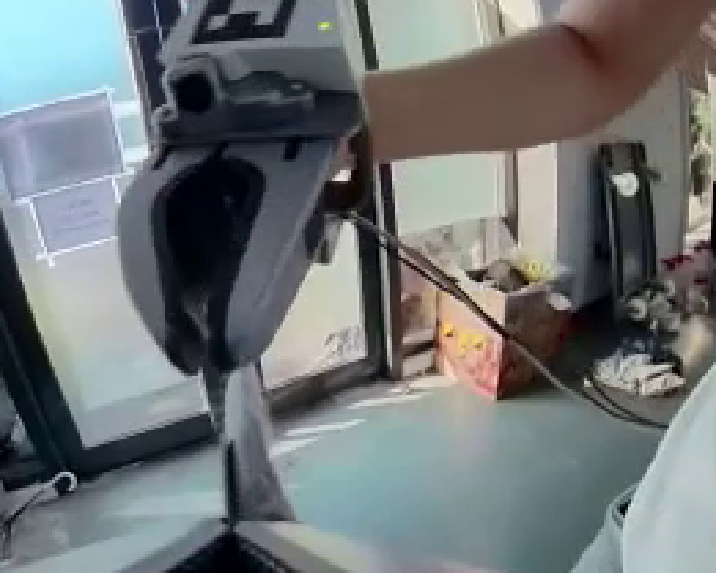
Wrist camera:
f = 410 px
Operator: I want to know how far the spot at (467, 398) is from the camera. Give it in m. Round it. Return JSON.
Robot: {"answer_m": 2.1}
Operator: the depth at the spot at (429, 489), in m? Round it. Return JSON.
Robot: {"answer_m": 1.5}
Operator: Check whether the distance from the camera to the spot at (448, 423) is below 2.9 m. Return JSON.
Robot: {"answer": true}
